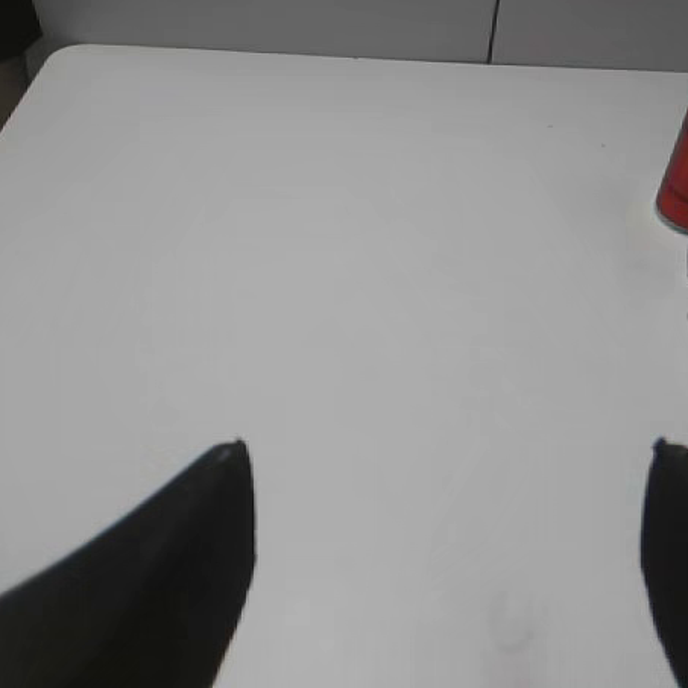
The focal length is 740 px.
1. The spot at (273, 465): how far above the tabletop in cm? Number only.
0.0
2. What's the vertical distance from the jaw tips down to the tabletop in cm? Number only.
22.6
